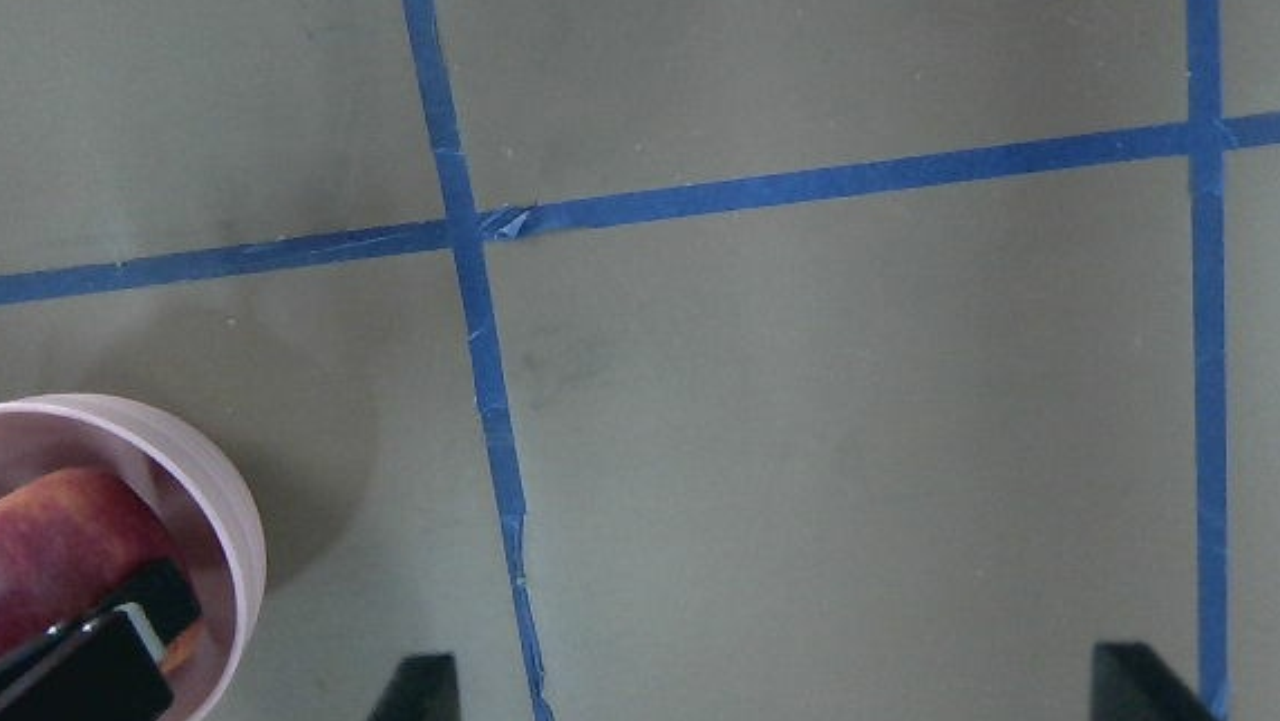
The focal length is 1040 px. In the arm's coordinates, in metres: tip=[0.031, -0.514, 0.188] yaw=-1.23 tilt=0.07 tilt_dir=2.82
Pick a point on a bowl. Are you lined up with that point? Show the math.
Bowl: pixel (166, 462)
Spot straight below the gripper: (757, 384)
Offset right in the picture: about -0.169 m
Offset up in the picture: about -0.008 m
Picture right, in the arm's axes = (cos(yaw), sin(yaw)) = (cos(-1.23), sin(-1.23)) = (0.334, -0.942)
Picture up, in the arm's axes = (-sin(yaw), cos(yaw)) = (0.942, 0.334)
Move = offset right * picture right + offset up * picture up = -0.169 * (0.334, -0.942) + (-0.008) * (0.942, 0.334) = (-0.064, 0.157) m
New position = tip + move = (0.031, -0.514) + (-0.064, 0.157) = (-0.033, -0.357) m
Distance to move = sqrt((-0.064)^2 + 0.157^2) = 0.170 m
Lined up (within 0.02 m)? 0.170 >= 0.02, so no
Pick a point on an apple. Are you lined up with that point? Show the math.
Apple: pixel (63, 540)
Spot straight below the gripper: (757, 384)
Offset right in the picture: about -0.199 m
Offset up in the picture: about -0.029 m
Picture right, in the arm's axes = (cos(yaw), sin(yaw)) = (cos(-1.23), sin(-1.23)) = (0.334, -0.942)
Picture up, in the arm's axes = (-sin(yaw), cos(yaw)) = (0.942, 0.334)
Move = offset right * picture right + offset up * picture up = -0.199 * (0.334, -0.942) + (-0.029) * (0.942, 0.334) = (-0.094, 0.178) m
New position = tip + move = (0.031, -0.514) + (-0.094, 0.178) = (-0.063, -0.336) m
Distance to move = sqrt((-0.094)^2 + 0.178^2) = 0.201 m
Lined up (within 0.02 m)? 0.201 >= 0.02, so no
